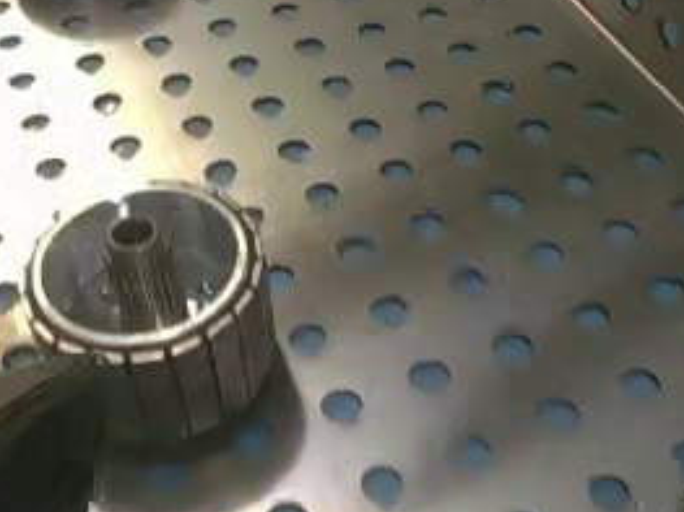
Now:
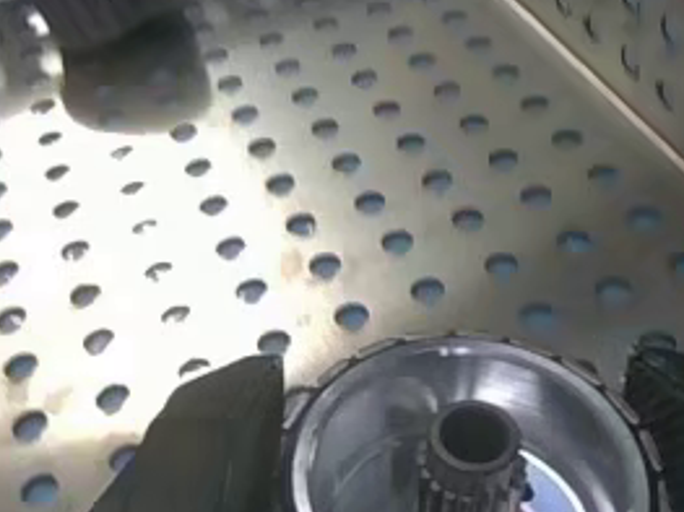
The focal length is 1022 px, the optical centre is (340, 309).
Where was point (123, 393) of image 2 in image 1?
hidden
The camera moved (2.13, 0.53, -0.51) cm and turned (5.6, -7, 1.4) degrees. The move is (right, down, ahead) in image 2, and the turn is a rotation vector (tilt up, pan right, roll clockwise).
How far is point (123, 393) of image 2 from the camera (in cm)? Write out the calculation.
Match in image 1: hidden, so can't triangulate
Depth by eye: about 17.1 cm
